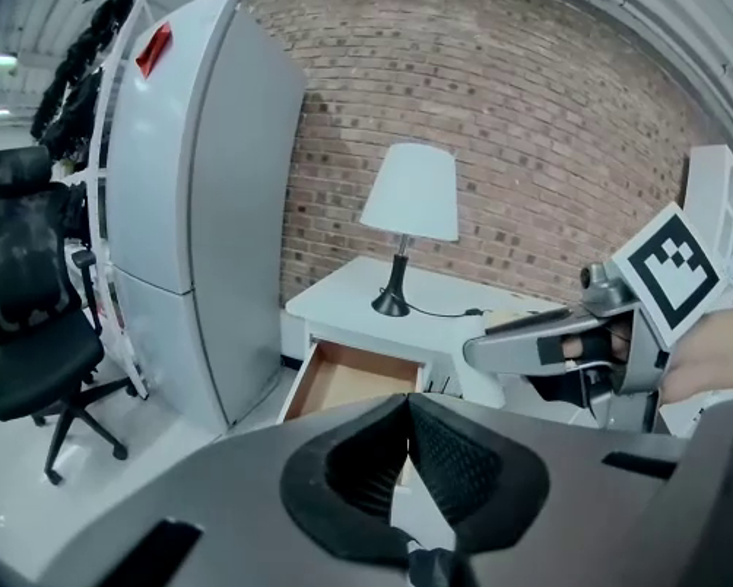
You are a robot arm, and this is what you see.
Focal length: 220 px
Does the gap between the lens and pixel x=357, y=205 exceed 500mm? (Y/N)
Y.
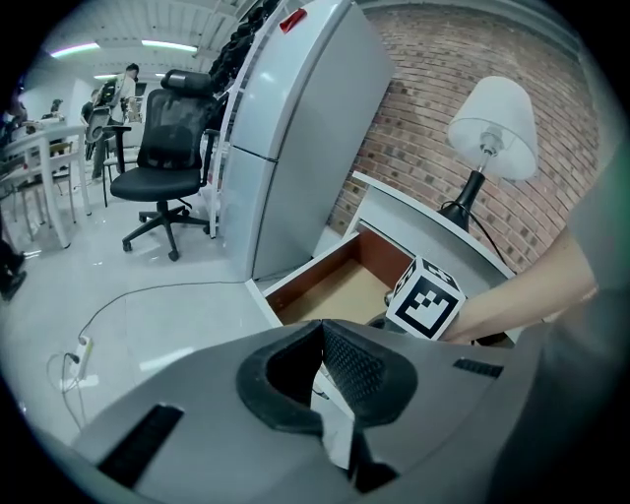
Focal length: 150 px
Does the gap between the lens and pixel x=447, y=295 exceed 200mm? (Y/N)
N.
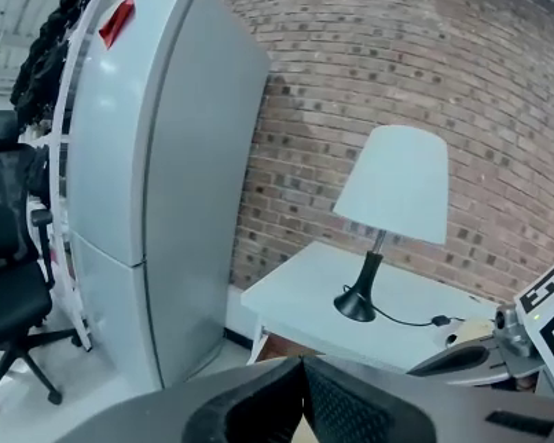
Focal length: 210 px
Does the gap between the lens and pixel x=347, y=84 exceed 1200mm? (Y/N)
N.
